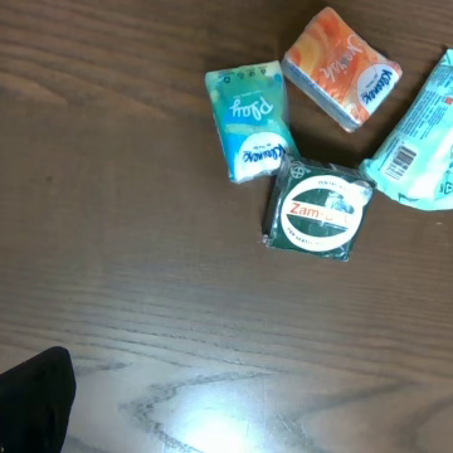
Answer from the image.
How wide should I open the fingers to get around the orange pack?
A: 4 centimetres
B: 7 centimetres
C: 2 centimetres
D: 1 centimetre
B: 7 centimetres
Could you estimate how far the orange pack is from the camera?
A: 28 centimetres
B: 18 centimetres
A: 28 centimetres
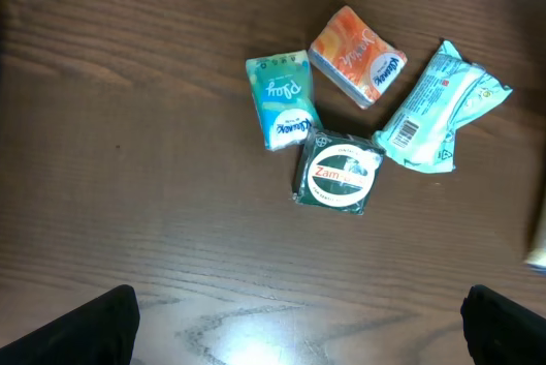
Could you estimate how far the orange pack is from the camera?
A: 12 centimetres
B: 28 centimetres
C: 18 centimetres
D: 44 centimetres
B: 28 centimetres
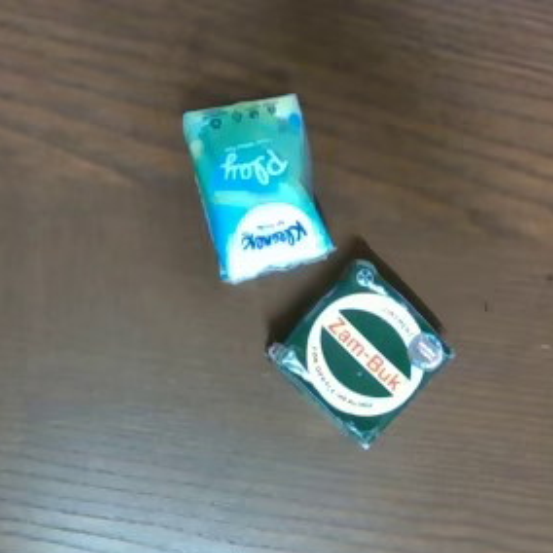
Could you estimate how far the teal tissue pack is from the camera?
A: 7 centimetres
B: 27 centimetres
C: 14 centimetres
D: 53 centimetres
B: 27 centimetres
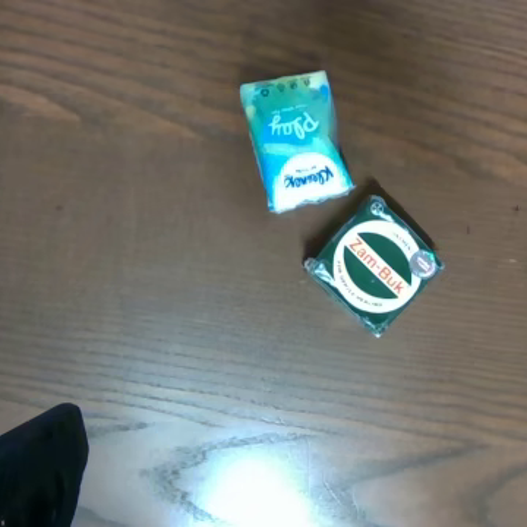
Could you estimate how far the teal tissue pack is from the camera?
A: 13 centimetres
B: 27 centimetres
B: 27 centimetres
